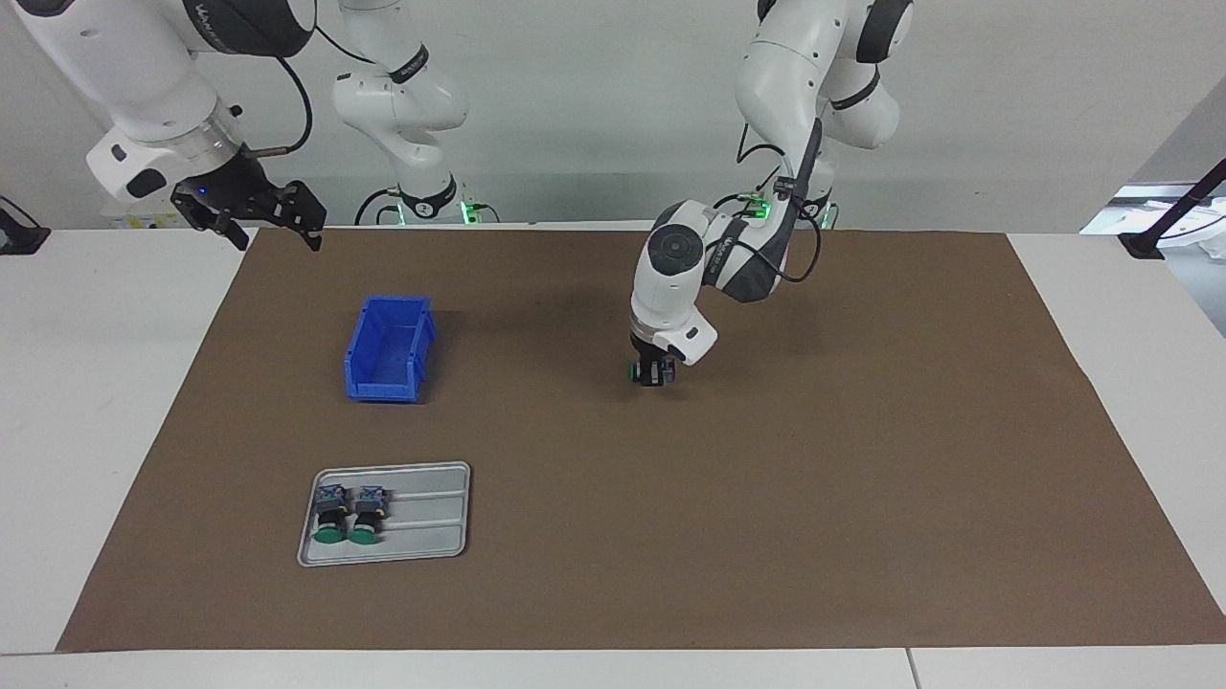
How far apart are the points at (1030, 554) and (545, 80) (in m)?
1.512
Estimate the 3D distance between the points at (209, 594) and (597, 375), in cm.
64.4
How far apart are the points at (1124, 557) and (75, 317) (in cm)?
179.6
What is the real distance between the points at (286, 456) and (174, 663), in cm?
29.6
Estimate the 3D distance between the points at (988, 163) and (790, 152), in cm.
155.2
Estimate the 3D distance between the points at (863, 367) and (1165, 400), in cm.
52.7
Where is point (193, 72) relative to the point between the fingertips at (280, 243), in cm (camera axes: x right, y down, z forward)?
4.1, -11.7, -20.8
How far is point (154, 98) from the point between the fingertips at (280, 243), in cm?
25.5
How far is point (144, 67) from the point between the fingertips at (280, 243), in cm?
28.0
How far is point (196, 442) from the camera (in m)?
0.945
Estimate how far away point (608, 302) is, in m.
1.132
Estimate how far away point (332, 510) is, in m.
0.861
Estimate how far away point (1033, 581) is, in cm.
84.6
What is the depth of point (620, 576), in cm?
83.9
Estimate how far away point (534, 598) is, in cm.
82.0
